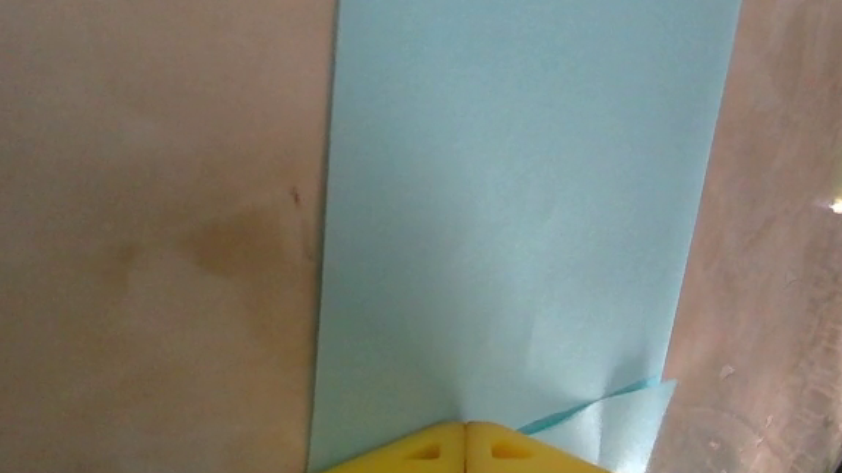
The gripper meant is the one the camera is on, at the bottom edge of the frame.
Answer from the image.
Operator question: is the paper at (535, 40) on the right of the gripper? yes
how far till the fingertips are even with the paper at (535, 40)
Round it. 2 cm ahead.
